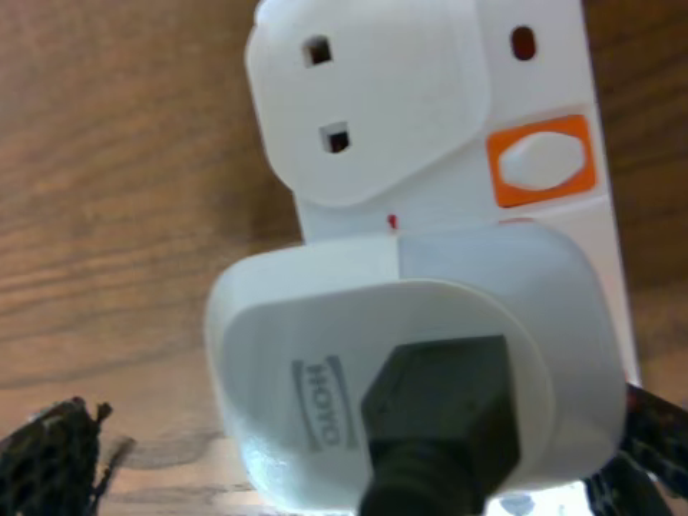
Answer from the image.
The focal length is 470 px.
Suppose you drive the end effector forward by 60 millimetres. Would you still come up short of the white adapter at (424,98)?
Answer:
No.
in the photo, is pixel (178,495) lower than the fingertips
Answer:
Yes.
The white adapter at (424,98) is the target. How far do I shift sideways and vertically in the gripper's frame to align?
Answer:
2.3 centimetres to the right, 6.1 centimetres up.
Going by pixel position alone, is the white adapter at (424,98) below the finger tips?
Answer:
No.
